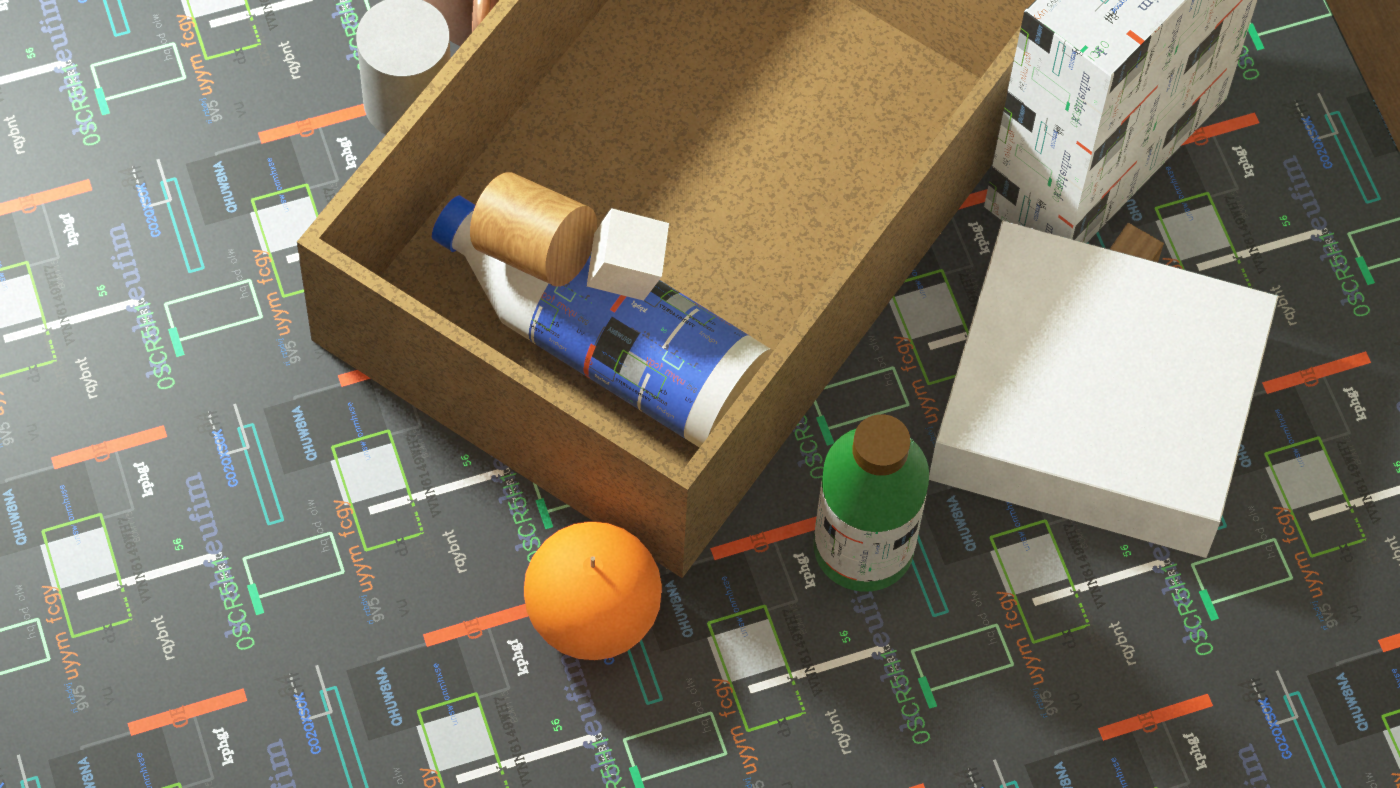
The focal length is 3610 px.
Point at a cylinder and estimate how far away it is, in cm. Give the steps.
Position in the image: (533, 229)
Edges: (477, 203), (589, 254)
Size in the image = √((589 - 477)² + (254 - 203)²) = 123 px
Actual size ≈ 6.9 cm
Depth = focal length · actual size / size in the image = 3610 · 6.9 / 123 = 202.5 cm
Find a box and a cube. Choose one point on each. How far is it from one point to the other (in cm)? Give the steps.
Box: pixel (1104, 389), depth ≈ 202.8 cm
Cube: pixel (627, 254), depth ≈ 197.9 cm
Offset across the image ≈ 27.7 cm
Depth offset = 202.8 - 197.9 = 4.9 cm
Distance = √(offset across the image² + depth offset²) = √(27.7² + 4.9²) = 28.1 cm
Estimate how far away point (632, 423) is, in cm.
206.5
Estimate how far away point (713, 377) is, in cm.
200.4
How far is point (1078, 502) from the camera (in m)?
2.03
